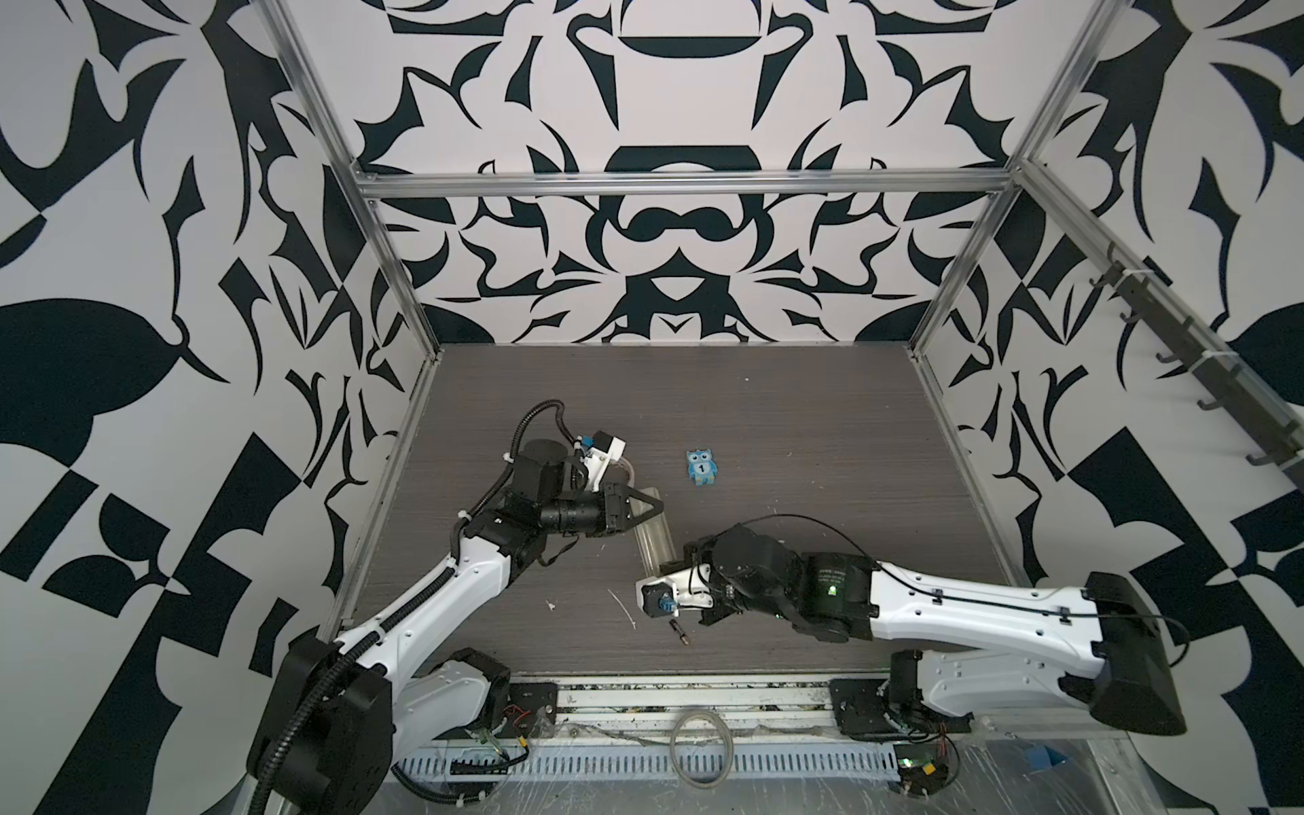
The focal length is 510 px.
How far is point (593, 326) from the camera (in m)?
1.225
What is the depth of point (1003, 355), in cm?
99.0
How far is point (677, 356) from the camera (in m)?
1.246
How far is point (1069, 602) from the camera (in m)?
0.448
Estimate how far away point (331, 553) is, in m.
0.905
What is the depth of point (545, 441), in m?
0.675
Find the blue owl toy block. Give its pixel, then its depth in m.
(701, 464), 1.004 m
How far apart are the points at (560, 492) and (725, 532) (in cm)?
22.5
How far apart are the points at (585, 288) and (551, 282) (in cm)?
7.4
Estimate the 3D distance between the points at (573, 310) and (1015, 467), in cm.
95.4
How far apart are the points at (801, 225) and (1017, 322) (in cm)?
43.9
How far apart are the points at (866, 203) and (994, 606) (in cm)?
79.0
